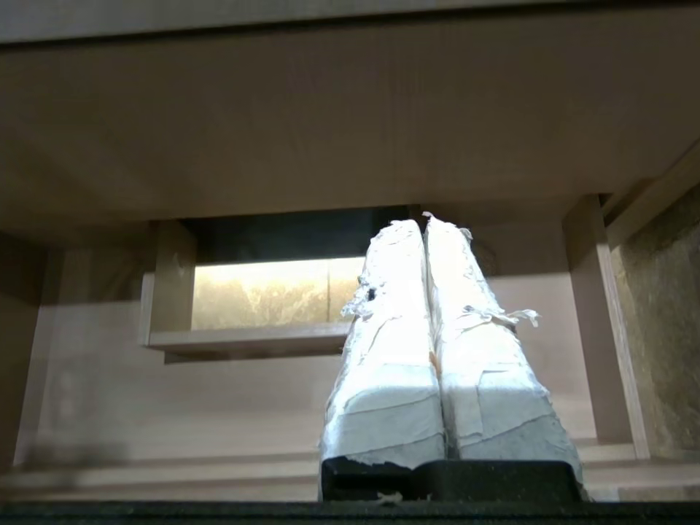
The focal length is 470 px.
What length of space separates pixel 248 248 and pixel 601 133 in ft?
2.023

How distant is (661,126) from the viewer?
0.444 metres

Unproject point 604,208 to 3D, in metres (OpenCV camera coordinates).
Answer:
(0.377, -0.080, 0.666)

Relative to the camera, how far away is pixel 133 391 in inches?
30.64

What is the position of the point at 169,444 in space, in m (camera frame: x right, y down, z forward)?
(-0.281, 0.285, 0.747)

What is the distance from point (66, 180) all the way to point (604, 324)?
27.66 inches

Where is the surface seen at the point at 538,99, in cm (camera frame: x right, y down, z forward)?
(16.6, -14.4, 40.0)

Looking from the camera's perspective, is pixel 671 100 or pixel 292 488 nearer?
pixel 671 100

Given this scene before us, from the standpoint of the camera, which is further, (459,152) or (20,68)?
(459,152)

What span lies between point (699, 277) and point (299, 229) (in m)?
0.635

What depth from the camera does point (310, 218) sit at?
87.7 cm

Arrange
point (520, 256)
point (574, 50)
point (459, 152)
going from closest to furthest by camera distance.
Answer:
point (574, 50), point (459, 152), point (520, 256)

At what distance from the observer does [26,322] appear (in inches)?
31.98

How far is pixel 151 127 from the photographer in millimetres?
437

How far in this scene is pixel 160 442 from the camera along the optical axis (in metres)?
0.750

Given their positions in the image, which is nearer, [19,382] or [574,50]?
[574,50]

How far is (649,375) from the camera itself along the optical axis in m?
0.737

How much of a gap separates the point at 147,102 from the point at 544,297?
627mm

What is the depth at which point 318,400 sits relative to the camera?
2.434 feet

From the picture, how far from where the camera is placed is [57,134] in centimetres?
44.6

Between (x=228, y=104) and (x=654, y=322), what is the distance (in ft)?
2.308

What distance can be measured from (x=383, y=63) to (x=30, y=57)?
10.06 inches

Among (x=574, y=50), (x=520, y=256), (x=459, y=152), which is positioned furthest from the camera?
(x=520, y=256)
